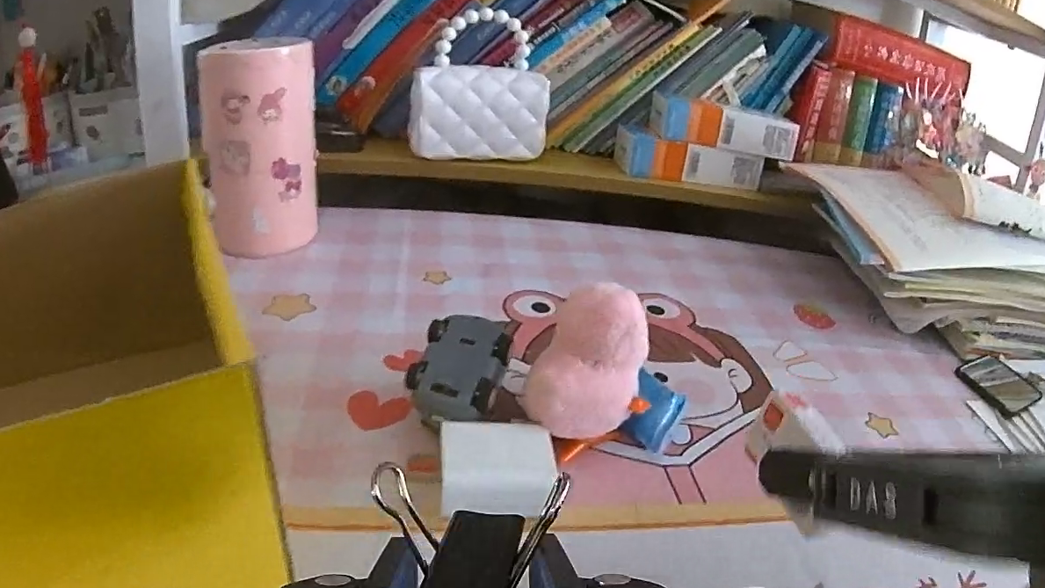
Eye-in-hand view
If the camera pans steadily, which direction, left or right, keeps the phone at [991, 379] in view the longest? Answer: right
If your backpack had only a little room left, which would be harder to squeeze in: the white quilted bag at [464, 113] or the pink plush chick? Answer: the white quilted bag
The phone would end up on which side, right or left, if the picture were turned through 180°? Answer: left
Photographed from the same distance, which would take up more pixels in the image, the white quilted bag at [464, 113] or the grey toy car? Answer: the white quilted bag
